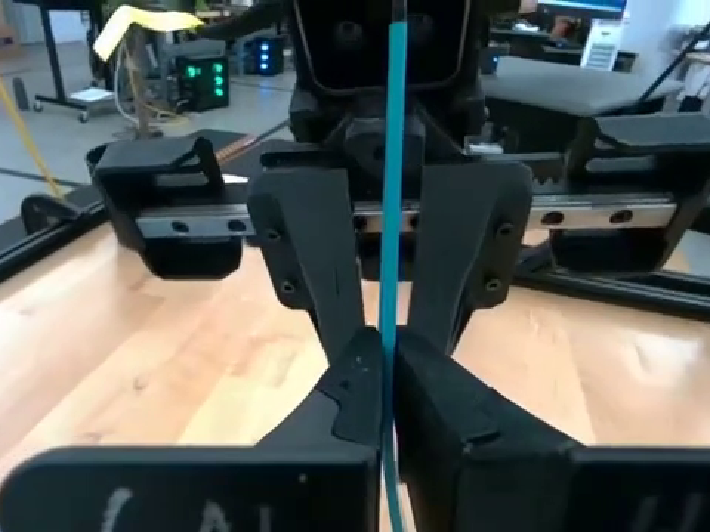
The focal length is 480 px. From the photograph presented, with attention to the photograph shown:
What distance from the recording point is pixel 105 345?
38.4cm

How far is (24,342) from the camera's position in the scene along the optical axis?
377mm

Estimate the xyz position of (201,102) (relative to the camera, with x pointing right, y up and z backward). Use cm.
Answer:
(-140.6, 149.6, -433.9)

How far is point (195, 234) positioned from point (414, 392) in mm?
112

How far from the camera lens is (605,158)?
144 millimetres

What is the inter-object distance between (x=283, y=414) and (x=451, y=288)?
0.244 meters

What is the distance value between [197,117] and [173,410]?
4125 millimetres

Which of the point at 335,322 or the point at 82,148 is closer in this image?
the point at 335,322

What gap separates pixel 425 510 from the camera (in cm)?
7.4

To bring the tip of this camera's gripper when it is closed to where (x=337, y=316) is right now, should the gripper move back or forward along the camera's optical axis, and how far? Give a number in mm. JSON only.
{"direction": "forward", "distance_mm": 26}

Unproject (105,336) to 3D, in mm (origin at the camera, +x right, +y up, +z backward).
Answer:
(-211, -60, -395)

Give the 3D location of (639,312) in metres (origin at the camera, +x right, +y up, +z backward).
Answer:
(0.295, -0.049, -0.506)

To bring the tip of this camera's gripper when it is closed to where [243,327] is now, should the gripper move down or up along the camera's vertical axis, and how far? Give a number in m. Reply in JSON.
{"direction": "down", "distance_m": 0.035}

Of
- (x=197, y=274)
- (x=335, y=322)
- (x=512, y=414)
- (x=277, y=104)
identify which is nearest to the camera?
(x=512, y=414)

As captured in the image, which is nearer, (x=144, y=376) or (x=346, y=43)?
(x=346, y=43)

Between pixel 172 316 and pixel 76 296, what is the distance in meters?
0.099

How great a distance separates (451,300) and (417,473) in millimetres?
63

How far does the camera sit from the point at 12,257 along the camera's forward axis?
17.89 inches

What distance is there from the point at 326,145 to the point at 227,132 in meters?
3.817

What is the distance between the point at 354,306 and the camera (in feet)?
0.448

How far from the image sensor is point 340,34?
0.443ft

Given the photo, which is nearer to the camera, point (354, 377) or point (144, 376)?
point (354, 377)

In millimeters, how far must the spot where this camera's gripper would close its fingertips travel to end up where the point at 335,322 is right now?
29

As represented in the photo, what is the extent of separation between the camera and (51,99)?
13.074 feet

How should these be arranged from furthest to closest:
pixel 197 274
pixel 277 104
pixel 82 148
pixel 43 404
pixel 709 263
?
pixel 277 104 → pixel 82 148 → pixel 709 263 → pixel 43 404 → pixel 197 274

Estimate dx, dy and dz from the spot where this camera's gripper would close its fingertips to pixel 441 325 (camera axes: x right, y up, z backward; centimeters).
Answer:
(1.8, 0.4, -2.2)

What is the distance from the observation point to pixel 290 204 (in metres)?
0.138
